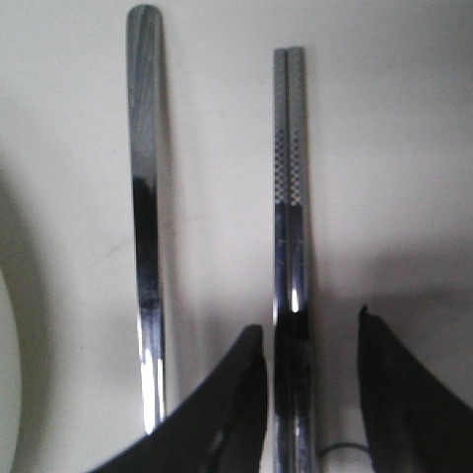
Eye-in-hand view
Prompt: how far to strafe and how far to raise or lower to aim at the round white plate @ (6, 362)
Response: 86 mm to the left, then 13 mm down

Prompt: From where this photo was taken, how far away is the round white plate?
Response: about 137 mm

